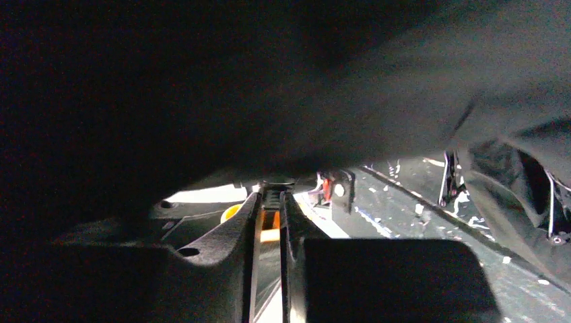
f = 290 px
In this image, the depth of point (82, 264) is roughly 3 cm.
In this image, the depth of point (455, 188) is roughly 28 cm.
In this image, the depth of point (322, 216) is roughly 55 cm.
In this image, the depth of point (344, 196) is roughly 47 cm.
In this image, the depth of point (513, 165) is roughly 22 cm.
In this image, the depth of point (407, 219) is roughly 35 cm.
